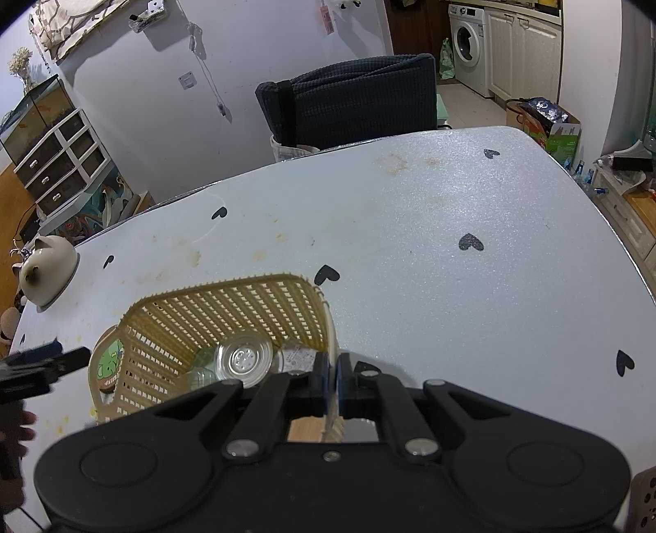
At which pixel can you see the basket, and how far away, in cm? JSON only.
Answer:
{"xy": [230, 312], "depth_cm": 23.9}

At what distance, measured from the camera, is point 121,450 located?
0.04 metres

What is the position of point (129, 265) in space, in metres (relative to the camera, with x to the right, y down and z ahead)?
(-0.347, -0.034, 0.433)

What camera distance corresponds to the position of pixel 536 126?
3.858 ft

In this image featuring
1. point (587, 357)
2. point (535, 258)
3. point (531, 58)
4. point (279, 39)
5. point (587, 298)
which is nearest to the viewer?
point (587, 357)

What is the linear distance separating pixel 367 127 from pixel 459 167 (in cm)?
28.7

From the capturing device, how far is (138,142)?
932 mm

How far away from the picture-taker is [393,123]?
58.1 centimetres

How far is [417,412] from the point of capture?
0.07 meters

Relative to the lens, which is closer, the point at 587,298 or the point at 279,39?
the point at 587,298

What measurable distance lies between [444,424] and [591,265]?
0.32 metres

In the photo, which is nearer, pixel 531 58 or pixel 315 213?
pixel 315 213

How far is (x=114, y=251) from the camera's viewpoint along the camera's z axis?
476 millimetres

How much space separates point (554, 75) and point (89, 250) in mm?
2160

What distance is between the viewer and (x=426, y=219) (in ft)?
1.11

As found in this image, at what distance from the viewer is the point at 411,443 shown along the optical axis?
0.182 feet

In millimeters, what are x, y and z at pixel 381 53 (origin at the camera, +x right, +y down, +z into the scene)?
(156, -770, 790)

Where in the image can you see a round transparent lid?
[244, 359]

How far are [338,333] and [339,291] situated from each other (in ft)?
0.15
